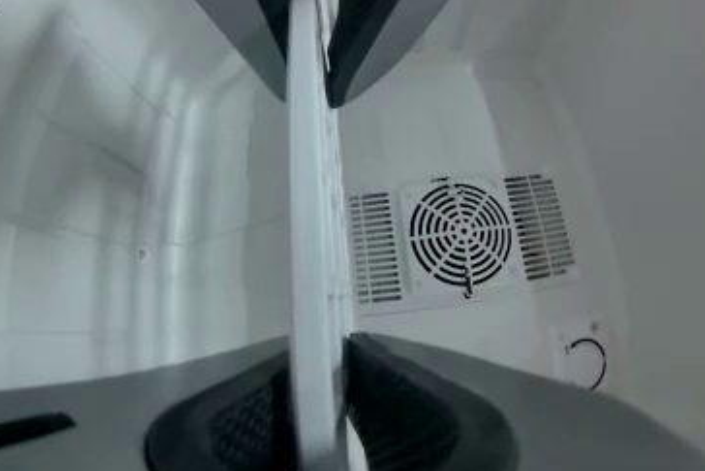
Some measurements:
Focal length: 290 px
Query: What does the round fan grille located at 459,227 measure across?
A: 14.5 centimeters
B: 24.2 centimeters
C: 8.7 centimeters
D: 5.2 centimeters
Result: C: 8.7 centimeters
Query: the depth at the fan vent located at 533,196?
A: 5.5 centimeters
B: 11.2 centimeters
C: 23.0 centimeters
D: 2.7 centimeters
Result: C: 23.0 centimeters
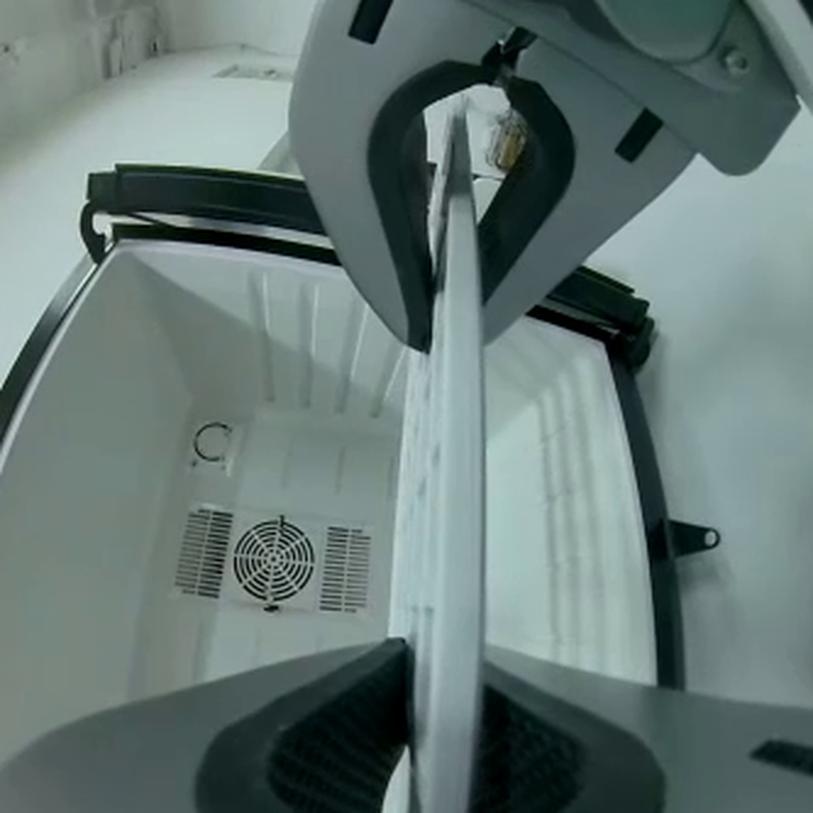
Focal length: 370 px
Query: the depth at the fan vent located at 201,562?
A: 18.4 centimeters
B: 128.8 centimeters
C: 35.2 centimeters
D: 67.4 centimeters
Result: C: 35.2 centimeters
